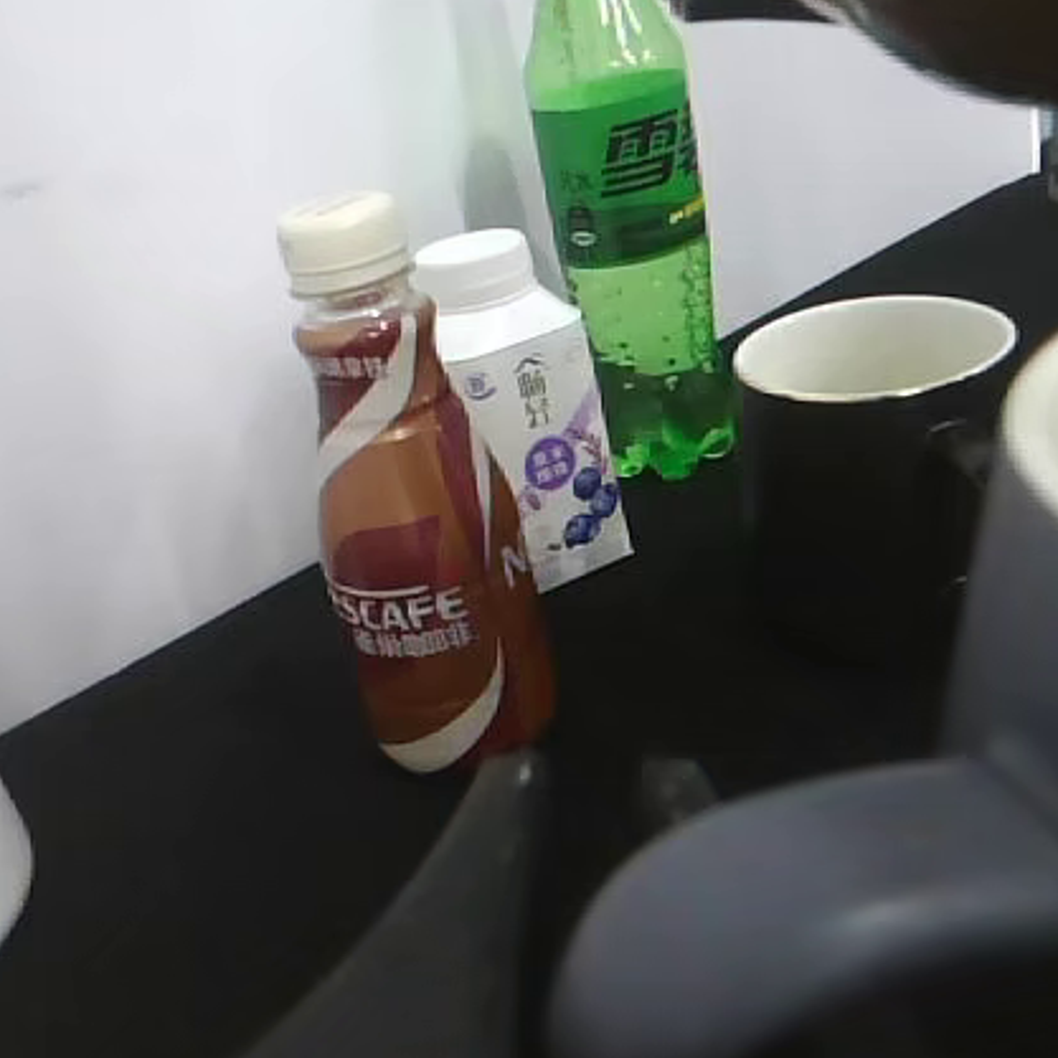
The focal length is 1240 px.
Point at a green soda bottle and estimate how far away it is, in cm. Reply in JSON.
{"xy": [622, 224], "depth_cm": 45.8}
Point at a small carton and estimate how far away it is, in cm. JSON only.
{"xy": [539, 402], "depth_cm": 41.3}
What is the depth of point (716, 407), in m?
0.51
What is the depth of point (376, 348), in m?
0.31
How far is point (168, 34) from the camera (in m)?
0.42
